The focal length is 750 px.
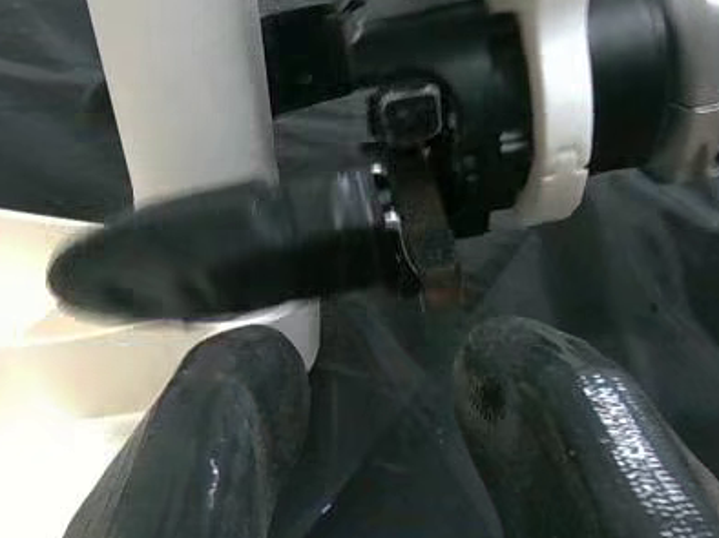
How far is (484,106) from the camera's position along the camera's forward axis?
0.152m

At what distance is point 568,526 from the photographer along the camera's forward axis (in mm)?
65

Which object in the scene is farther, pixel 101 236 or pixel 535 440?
pixel 101 236

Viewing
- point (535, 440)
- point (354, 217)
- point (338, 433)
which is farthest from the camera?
point (338, 433)

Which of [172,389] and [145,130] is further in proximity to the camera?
[145,130]

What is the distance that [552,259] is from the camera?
10.96 inches

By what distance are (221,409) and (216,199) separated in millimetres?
84

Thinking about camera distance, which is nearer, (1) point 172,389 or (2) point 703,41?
(1) point 172,389

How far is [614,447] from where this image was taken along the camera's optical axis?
65 mm

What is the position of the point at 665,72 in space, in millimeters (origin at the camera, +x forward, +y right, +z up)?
(164, 65, 42)

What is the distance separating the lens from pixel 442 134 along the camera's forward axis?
0.509 ft

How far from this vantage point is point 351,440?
20.8cm

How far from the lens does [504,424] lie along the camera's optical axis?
8.1 cm

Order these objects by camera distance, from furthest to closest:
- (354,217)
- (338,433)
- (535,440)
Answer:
(338,433) → (354,217) → (535,440)

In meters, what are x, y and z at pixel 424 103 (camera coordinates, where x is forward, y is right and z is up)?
(0.151, 0.013, 0.033)

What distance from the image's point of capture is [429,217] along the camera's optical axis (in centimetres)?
15.0

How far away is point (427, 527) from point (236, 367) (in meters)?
0.124

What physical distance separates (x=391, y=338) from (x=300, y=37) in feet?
0.323

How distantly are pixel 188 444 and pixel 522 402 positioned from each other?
34 millimetres

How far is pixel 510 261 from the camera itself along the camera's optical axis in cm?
27.6

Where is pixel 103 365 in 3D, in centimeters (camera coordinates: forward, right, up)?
(18.8, -6.7, -2.5)

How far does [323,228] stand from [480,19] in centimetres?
5.2

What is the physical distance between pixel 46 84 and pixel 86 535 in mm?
349
